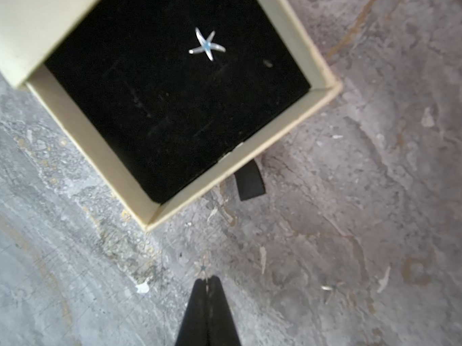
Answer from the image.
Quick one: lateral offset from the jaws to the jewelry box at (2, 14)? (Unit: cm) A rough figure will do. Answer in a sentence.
Laterally, the jewelry box at (2, 14) lies away from the gripper tips by 6cm left.
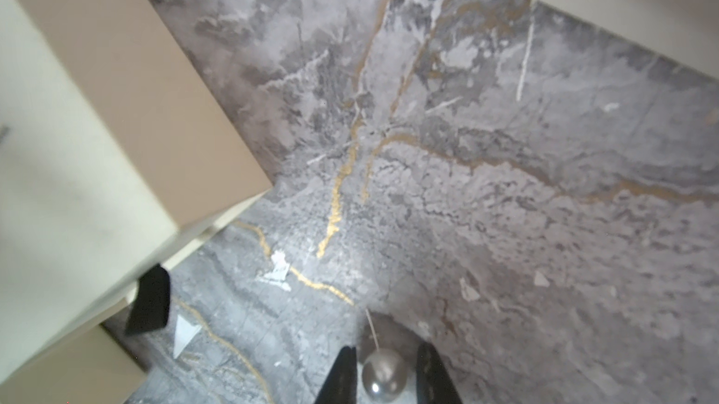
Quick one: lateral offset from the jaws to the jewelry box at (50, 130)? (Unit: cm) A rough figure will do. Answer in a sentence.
Laterally, the jewelry box at (50, 130) lies away from the gripper tips by 7cm left.
